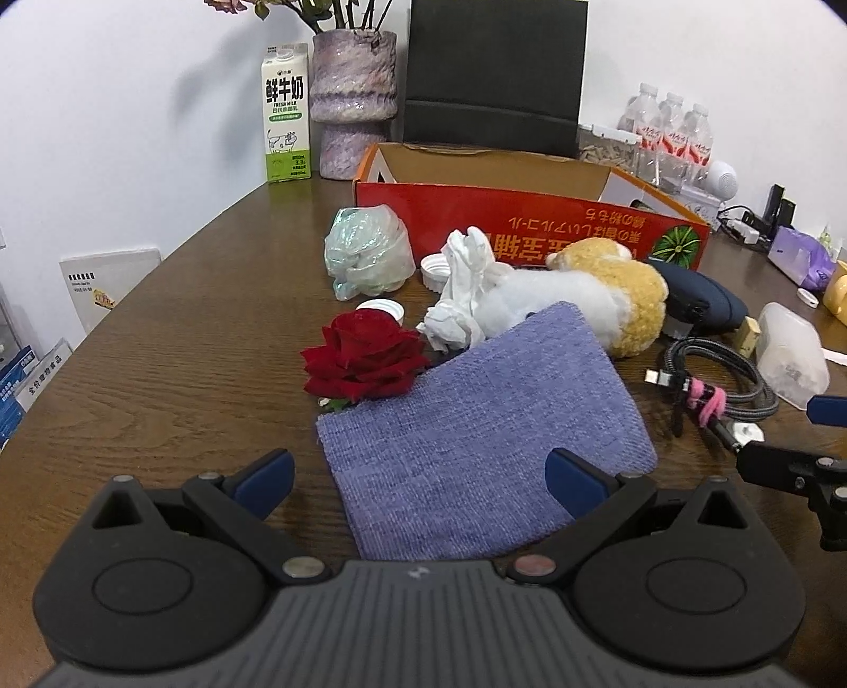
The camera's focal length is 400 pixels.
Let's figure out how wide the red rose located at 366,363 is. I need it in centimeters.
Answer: 6.0 centimeters.
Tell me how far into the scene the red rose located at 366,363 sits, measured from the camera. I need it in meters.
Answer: 0.179 meters.
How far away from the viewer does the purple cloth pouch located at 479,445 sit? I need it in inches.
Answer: 6.8 inches.
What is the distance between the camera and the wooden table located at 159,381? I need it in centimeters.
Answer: 20.4 centimeters.
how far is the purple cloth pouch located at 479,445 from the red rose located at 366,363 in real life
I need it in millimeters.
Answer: 63 millimeters.
